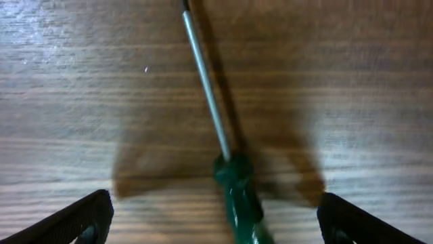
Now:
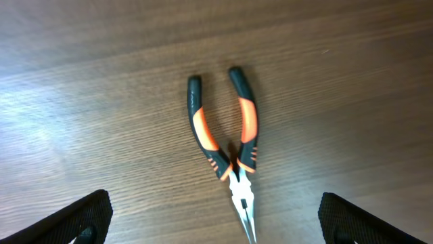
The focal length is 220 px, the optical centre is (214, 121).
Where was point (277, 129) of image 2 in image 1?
out of view
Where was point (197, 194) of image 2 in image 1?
out of view
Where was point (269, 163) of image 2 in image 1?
out of view
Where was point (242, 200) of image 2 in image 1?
out of view
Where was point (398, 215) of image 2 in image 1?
out of view
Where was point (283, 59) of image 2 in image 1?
out of view
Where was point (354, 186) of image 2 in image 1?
out of view
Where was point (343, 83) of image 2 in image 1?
out of view
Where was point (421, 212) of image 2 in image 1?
out of view
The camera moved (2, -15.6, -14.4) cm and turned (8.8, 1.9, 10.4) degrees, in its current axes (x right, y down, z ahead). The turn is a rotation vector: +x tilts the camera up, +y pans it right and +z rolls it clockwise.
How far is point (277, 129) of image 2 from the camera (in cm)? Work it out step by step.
Same point in image 1: out of view, so can't triangulate
Depth ~ 20.2 cm
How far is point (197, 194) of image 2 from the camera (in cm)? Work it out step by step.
Same point in image 1: out of view, so can't triangulate
Depth ~ 21.0 cm
